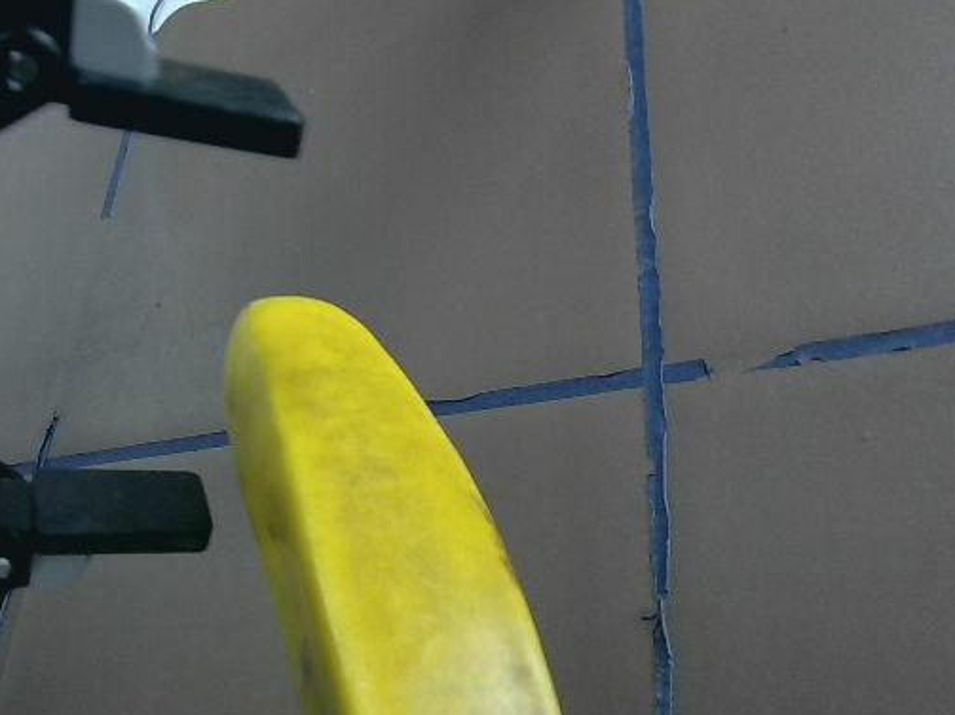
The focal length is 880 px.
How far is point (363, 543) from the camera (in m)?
0.134
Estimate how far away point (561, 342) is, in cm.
43.3
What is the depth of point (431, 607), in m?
0.128
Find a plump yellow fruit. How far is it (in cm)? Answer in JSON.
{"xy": [430, 708], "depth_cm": 11.8}
